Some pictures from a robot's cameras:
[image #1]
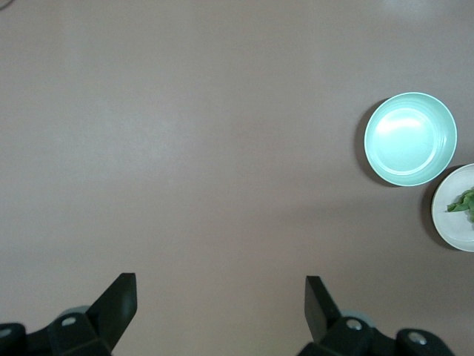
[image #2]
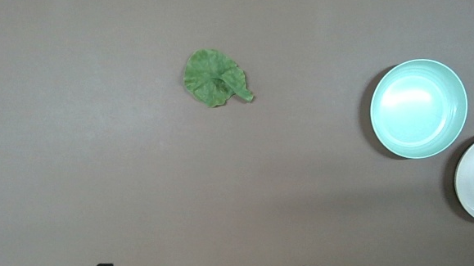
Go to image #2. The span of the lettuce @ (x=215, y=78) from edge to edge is twelve centimetres.
